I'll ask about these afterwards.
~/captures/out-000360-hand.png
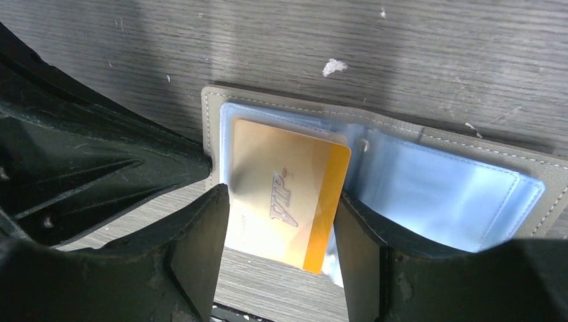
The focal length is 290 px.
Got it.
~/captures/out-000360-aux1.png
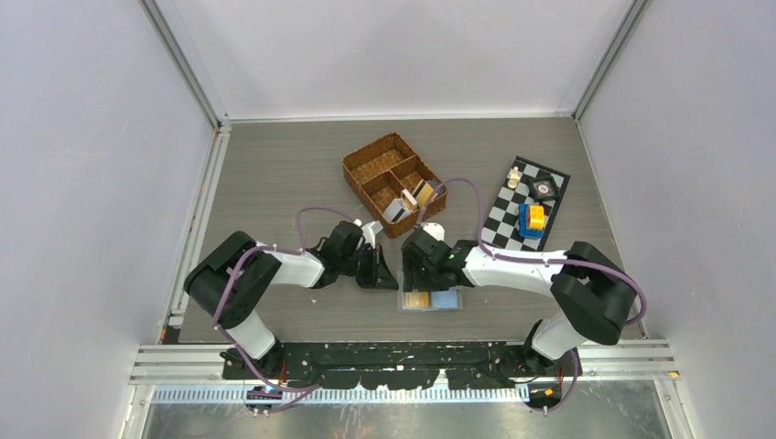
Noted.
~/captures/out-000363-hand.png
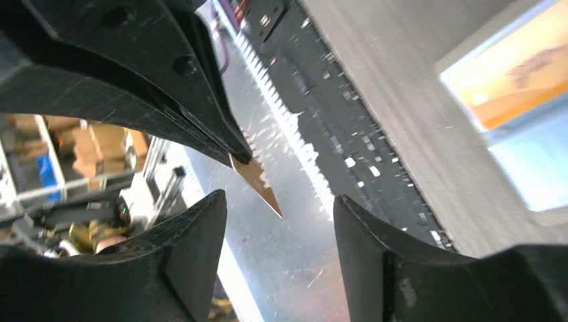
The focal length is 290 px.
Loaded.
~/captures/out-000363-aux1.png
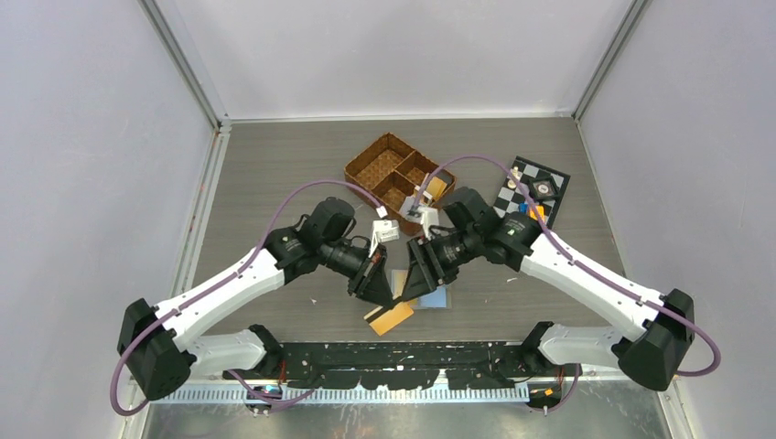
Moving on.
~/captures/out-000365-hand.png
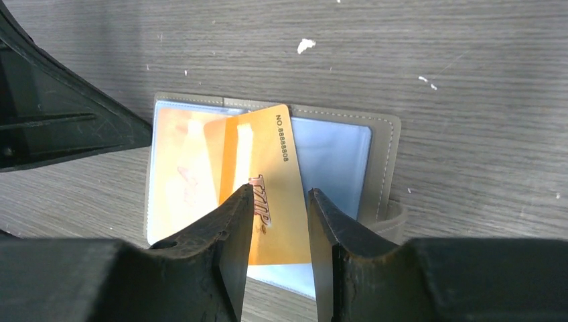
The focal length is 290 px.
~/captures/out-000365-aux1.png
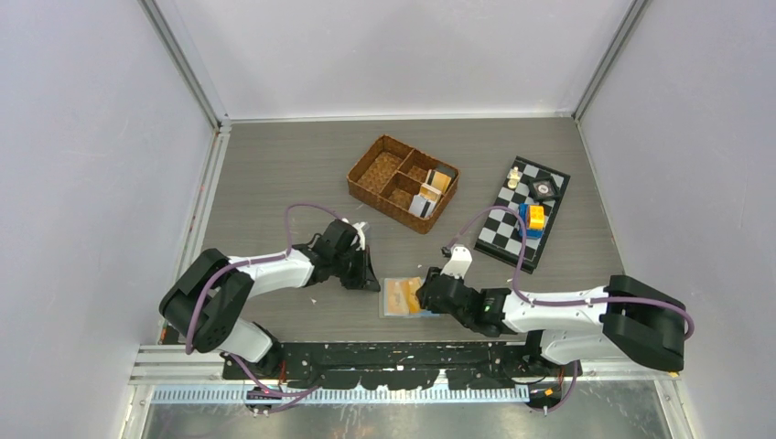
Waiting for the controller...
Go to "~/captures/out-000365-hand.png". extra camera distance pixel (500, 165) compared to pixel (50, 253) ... 0.09 m
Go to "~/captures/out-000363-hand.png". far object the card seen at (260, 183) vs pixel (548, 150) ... pixel (548, 150)
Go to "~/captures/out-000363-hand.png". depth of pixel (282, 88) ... 0.41 m
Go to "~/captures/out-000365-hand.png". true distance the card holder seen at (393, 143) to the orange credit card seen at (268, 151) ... 0.07 m
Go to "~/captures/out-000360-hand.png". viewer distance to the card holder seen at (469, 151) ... 0.12 m
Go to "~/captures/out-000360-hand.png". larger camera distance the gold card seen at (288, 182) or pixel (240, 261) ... pixel (240, 261)
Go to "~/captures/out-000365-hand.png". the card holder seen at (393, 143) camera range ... 0.14 m
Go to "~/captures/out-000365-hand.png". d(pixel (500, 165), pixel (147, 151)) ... 0.21 m
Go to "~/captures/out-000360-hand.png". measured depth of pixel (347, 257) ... 0.11 m
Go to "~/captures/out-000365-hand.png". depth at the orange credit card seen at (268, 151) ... 0.16 m
